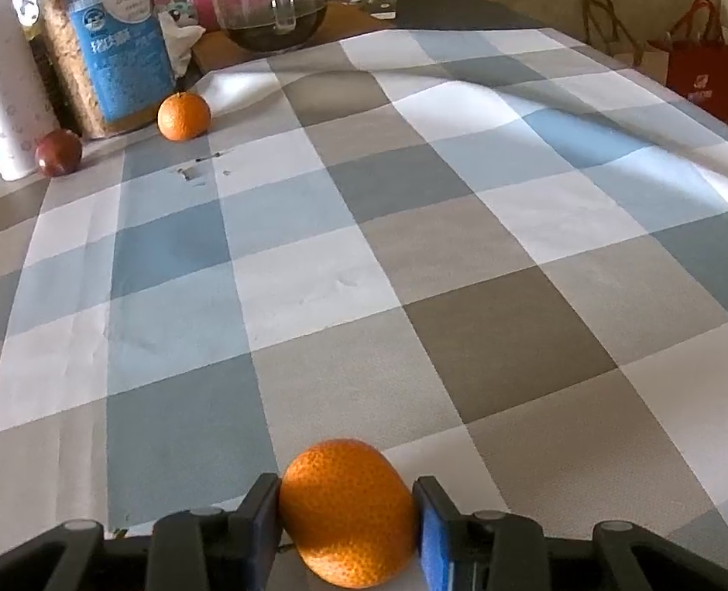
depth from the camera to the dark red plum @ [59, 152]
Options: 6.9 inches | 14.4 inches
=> 14.4 inches
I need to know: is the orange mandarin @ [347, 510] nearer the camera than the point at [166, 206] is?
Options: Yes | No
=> Yes
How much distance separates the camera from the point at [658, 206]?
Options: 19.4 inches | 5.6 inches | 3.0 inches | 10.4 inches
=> 10.4 inches
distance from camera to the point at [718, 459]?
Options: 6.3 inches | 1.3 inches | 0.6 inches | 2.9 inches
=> 6.3 inches
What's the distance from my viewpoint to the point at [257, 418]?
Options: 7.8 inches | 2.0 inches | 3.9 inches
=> 7.8 inches
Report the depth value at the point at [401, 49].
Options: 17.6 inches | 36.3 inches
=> 17.6 inches
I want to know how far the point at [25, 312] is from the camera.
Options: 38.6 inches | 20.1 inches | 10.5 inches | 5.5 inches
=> 10.5 inches
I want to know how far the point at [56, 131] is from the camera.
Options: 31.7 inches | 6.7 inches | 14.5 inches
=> 14.5 inches
